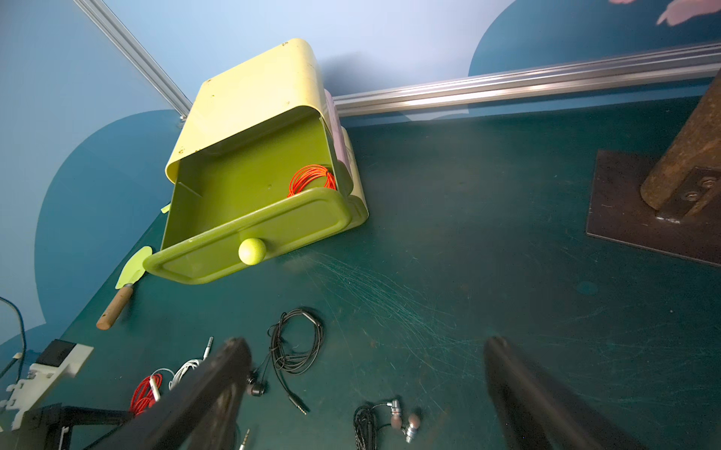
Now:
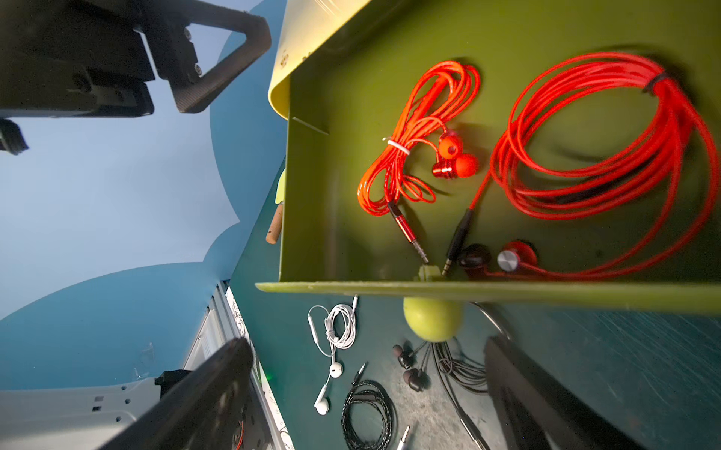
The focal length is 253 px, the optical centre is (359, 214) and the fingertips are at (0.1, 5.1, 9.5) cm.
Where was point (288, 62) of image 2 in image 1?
[184, 152]
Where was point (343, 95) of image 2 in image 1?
[215, 177]
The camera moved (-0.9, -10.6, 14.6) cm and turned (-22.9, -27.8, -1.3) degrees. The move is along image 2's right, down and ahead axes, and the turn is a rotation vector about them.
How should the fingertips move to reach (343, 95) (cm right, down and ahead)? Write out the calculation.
In image 1: (215, 177)
Lens distortion: small, but non-square pixels can throw off triangulation
Depth by eye: about 18.8 cm
Right of the camera: about -1.2 cm
Down from the camera: about -8.3 cm
From the fingertips = (right, down, depth) - fingertips = (-1.2, -8.3, 18.8) - (0.1, 5.1, 9.5) = (-1.3, -13.4, 9.3) cm
Between the fingers? no
